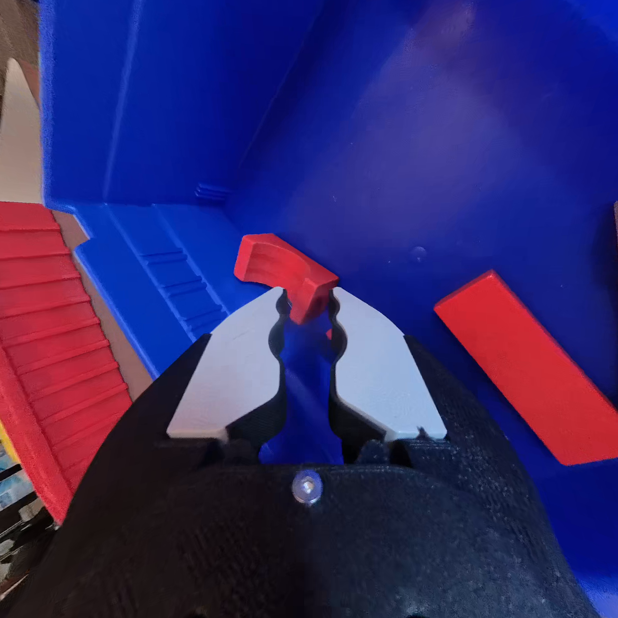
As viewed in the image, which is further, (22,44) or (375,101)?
(22,44)

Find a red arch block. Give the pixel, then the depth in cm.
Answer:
[277, 260], 16.6 cm

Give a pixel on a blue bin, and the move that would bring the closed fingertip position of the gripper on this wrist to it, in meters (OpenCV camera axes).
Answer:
(234, 117), offset (-0.044, -0.106, 0.011)

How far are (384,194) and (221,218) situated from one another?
125 mm

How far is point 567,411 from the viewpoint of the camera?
0.365ft

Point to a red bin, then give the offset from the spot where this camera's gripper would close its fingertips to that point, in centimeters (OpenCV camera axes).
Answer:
(43,317), offset (-31.3, 1.9, 16.2)

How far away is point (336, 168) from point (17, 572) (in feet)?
15.184

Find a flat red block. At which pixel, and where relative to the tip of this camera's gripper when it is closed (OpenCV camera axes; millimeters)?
[521,368], offset (96, 35, -28)

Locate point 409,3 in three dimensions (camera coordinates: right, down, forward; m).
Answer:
(0.044, -0.135, 0.114)

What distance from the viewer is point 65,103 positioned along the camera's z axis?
0.111 meters

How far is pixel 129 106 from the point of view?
0.404ft

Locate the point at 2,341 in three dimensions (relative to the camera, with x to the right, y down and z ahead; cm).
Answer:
(-32.6, 3.5, 27.6)

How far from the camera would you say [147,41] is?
0.355 ft

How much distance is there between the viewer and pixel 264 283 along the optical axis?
6.91 inches

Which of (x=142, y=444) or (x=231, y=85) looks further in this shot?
(x=231, y=85)

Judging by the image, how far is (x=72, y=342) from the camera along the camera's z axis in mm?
323

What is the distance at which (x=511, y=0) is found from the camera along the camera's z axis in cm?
9.8

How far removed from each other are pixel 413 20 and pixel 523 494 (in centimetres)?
17.7

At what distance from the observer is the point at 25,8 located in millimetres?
1665

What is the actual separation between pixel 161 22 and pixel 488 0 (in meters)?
0.130
